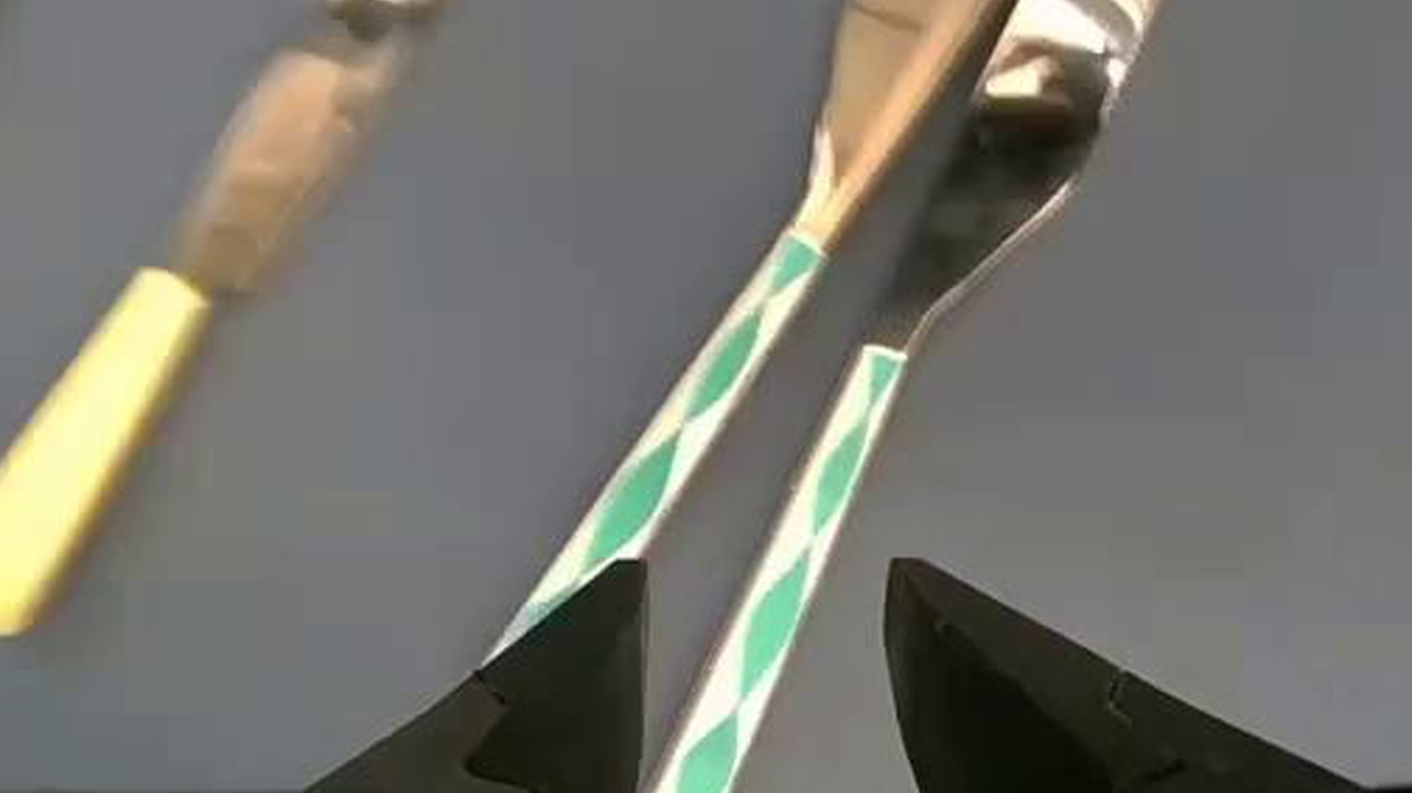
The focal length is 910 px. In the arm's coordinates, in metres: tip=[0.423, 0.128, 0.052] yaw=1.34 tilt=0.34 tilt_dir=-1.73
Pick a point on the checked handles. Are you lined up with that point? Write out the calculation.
Checked handles: pixel (777, 603)
Spot straight below the gripper: (857, 473)
Error right in the picture: about -0.011 m
Error up in the picture: about -0.026 m
Picture right, in the arm's axes = (cos(yaw), sin(yaw)) = (cos(1.34), sin(1.34)) = (0.229, 0.973)
Picture up, in the arm's axes = (-sin(yaw), cos(yaw)) = (-0.973, 0.229)
Move = error right * picture right + error up * picture up = -0.011 * (0.229, 0.973) + (-0.026) * (-0.973, 0.229) = (0.023, -0.017) m
Goal = tip + move = (0.423, 0.128) + (0.023, -0.017) = (0.446, 0.111) m
Distance to move = sqrt(0.023^2 + (-0.017)^2) = 0.029 m
Lined up (within 0.02 m)? 0.029 >= 0.02, so no
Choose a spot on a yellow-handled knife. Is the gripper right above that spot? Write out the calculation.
Yellow-handled knife: pixel (77, 486)
Spot straight below the gripper: (857, 473)
Error right in the picture: about -0.154 m
Error up in the picture: about -0.018 m
Picture right, in the arm's axes = (cos(yaw), sin(yaw)) = (cos(1.34), sin(1.34)) = (0.229, 0.973)
Picture up, in the arm's axes = (-sin(yaw), cos(yaw)) = (-0.973, 0.229)
Move = error right * picture right + error up * picture up = -0.154 * (0.229, 0.973) + (-0.018) * (-0.973, 0.229) = (-0.018, -0.154) m
Goal = tip + move = (0.423, 0.128) + (-0.018, -0.154) = (0.405, -0.026) m
Distance to move = sqrt((-0.018)^2 + (-0.154)^2) = 0.155 m
Lined up (within 0.02 m)? 0.155 >= 0.02, so no
